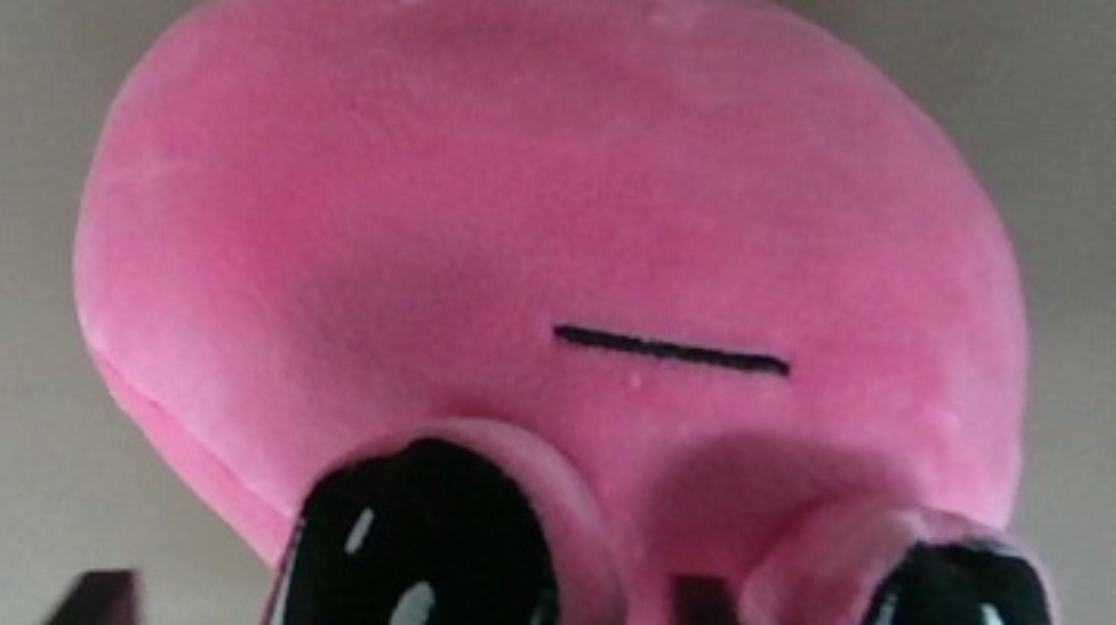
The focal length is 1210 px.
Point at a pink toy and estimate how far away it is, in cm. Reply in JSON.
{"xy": [539, 284], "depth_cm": 17.5}
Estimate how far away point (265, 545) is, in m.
0.208
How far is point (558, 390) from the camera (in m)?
0.170
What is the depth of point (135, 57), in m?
0.293
